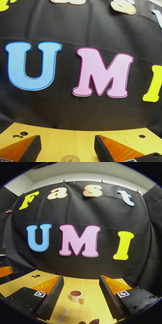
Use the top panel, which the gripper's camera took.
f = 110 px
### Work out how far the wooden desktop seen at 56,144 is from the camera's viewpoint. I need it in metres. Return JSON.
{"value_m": 0.527}

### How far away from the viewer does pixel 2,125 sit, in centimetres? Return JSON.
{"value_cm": 61.7}

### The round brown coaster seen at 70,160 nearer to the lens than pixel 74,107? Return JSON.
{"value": true}

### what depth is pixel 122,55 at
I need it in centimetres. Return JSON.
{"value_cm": 64.7}

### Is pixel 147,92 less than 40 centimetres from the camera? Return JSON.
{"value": false}

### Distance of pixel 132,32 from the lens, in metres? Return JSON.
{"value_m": 0.627}

